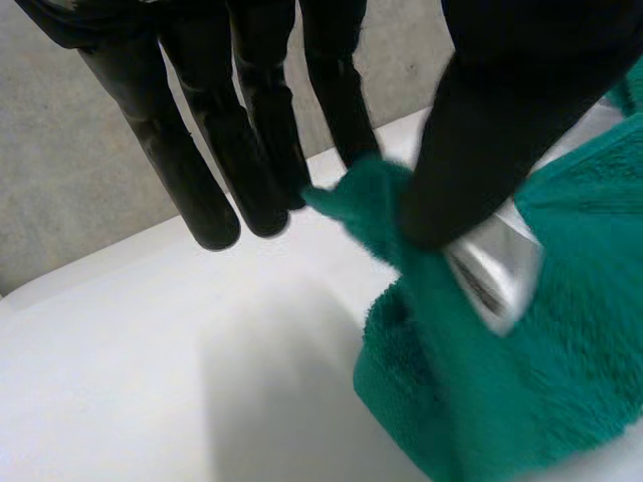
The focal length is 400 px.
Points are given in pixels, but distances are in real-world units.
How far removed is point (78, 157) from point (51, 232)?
0.127 metres

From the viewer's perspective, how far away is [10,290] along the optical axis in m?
0.613

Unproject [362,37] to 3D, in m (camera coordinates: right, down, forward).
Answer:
(0.068, -0.356, 0.675)

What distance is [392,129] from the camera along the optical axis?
27.06 inches

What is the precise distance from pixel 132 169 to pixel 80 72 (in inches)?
5.83

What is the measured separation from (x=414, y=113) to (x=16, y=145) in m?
0.644

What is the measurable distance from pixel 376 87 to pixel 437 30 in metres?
0.157

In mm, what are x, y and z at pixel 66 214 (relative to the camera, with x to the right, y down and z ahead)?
(-398, -47, 609)

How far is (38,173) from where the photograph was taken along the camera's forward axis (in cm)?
58.1

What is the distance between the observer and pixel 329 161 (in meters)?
0.642

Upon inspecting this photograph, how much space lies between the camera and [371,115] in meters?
0.724

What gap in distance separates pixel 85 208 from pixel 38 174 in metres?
0.077

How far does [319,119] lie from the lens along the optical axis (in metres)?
0.694

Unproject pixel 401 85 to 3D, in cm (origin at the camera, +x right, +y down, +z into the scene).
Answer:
(14.5, -29.3, 72.4)

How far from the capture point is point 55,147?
0.578 meters

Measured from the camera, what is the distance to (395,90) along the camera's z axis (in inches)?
28.47

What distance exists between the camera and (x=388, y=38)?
0.691 meters

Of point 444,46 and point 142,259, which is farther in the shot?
point 444,46

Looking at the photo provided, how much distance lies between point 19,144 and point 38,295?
22.2cm
